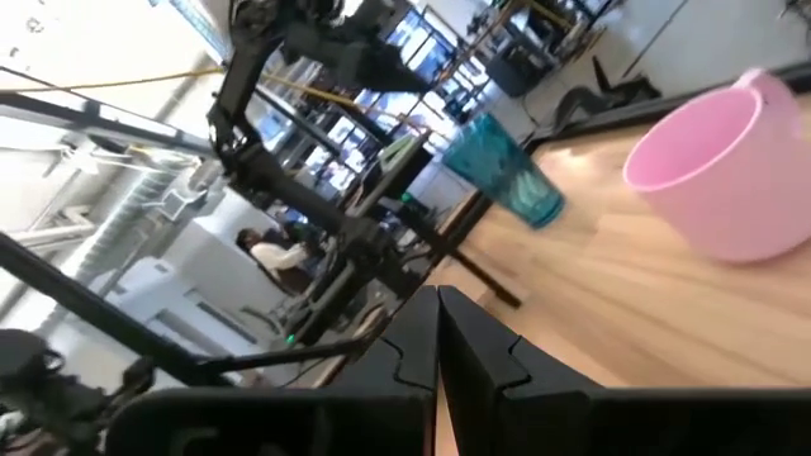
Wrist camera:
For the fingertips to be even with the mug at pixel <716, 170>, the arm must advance 0.135 m.
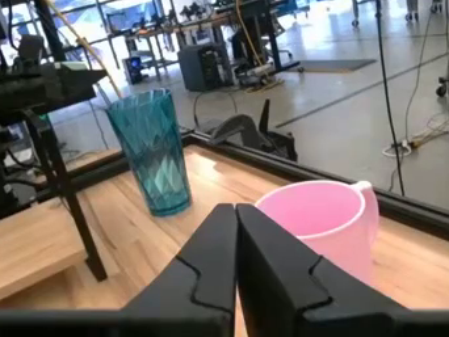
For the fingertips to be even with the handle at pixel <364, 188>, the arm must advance 0.222 m.
